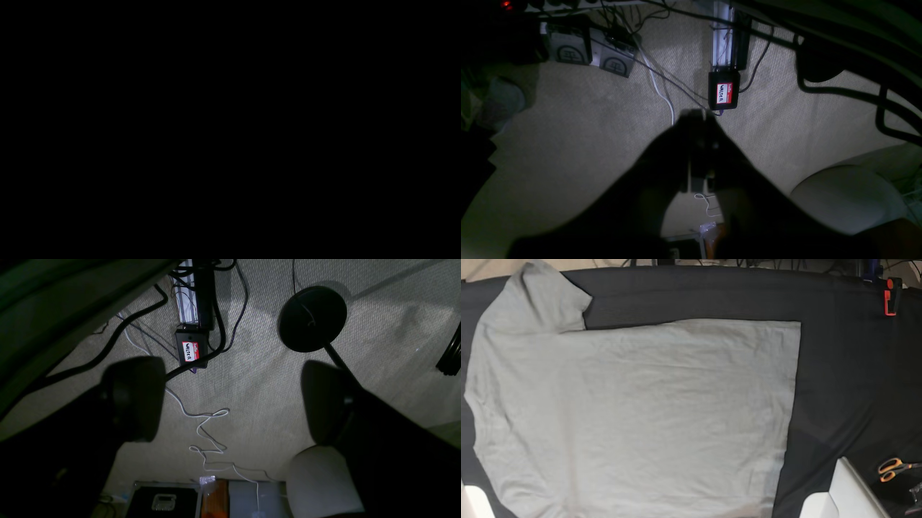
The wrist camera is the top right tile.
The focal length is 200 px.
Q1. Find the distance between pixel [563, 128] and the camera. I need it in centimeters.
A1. I'd estimate 39.9 centimetres.

